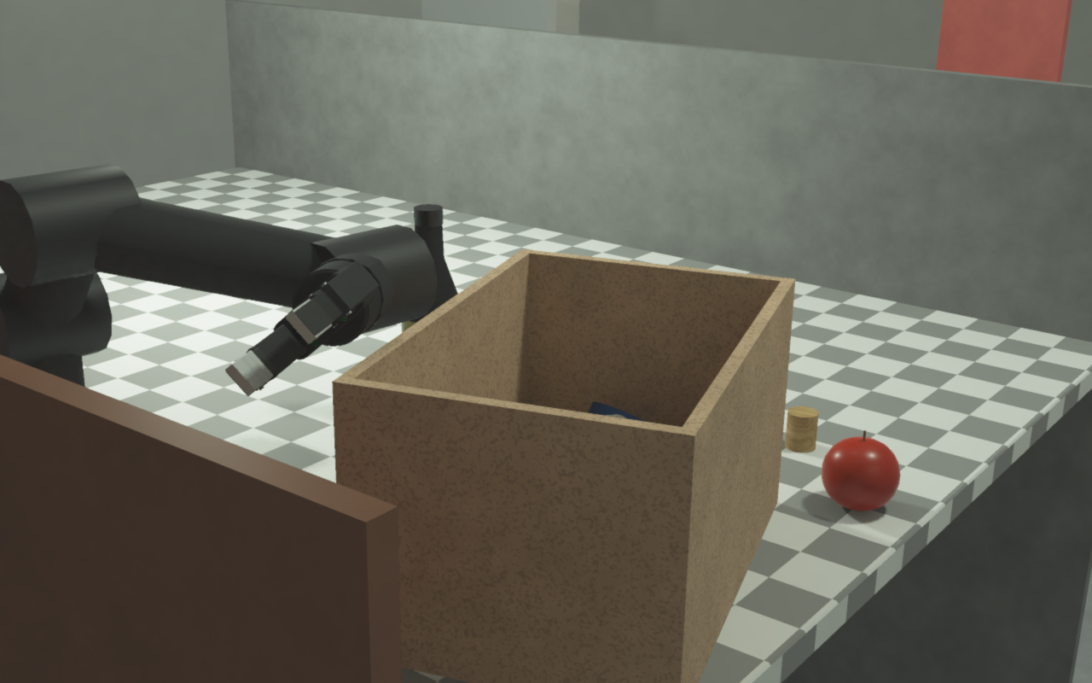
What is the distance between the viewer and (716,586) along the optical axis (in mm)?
1003

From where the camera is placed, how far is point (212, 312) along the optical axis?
1.781m

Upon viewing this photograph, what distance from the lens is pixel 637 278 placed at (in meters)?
1.234

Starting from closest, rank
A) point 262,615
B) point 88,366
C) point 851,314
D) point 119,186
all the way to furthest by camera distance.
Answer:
point 262,615, point 119,186, point 88,366, point 851,314

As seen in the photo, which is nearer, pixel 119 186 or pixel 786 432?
pixel 119 186

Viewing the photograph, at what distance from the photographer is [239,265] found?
1199 mm

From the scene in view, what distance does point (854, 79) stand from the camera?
1829 millimetres

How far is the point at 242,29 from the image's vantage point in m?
2.546

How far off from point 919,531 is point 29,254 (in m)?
0.823

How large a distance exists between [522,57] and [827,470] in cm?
112.6

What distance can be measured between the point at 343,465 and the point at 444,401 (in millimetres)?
100

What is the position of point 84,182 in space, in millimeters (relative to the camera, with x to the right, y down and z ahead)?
(-402, -139, 1167)

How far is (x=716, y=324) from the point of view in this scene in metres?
1.222

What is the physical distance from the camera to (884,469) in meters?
1.221

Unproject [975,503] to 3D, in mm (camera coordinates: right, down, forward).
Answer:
(603, 227, 1880)

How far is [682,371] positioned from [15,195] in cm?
60.5

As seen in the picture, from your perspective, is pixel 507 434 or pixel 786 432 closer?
pixel 507 434
